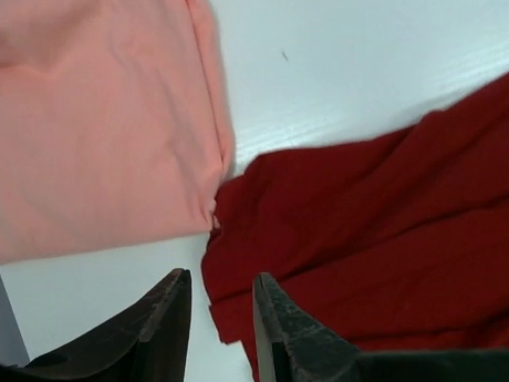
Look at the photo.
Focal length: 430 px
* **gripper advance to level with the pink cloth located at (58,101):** 167 mm
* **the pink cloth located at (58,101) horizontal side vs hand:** left
